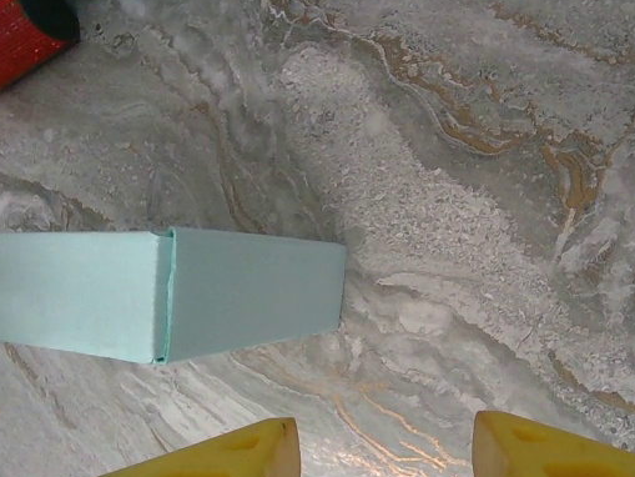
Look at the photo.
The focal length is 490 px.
Measure how far the red glitter pen is from the gripper's fingertips. I need it in cm.
Answer:
35.2 centimetres
